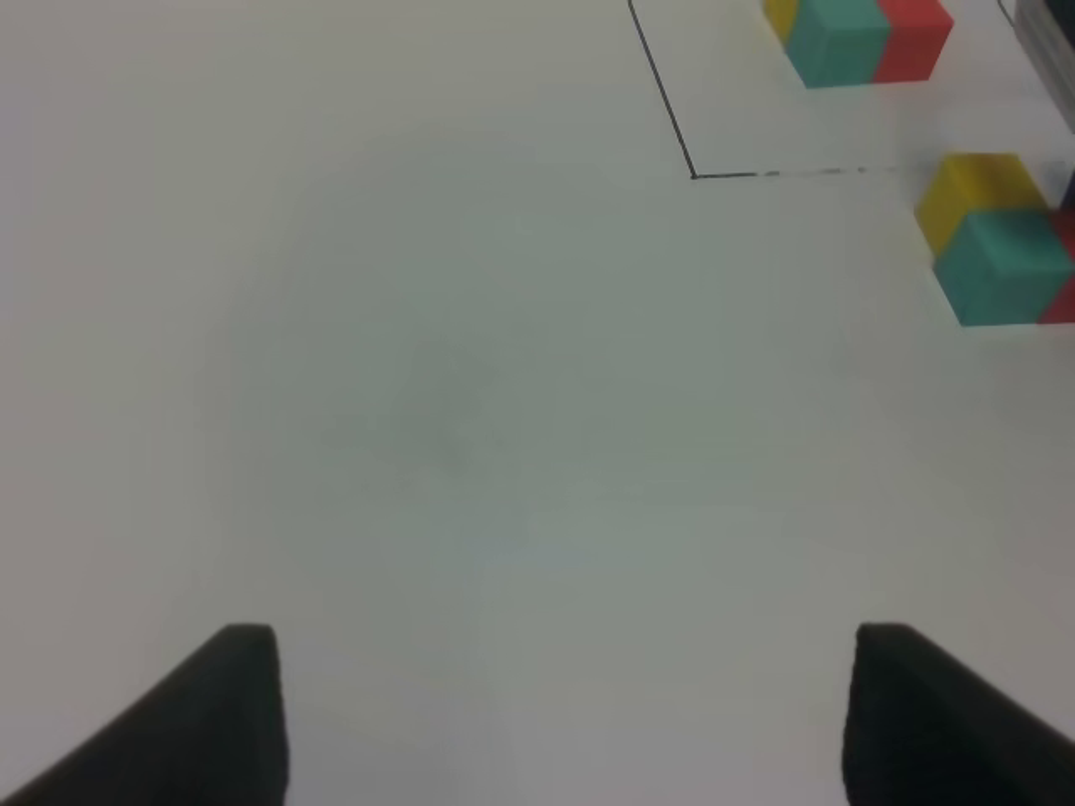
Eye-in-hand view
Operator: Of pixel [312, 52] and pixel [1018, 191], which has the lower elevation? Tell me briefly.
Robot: Of pixel [312, 52] and pixel [1018, 191], pixel [312, 52] is lower.
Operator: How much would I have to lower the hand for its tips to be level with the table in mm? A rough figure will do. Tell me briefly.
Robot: The fingertips are 225 mm off the table.
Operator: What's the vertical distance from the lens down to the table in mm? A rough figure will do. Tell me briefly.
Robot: The lens's height over the table is 341 mm.
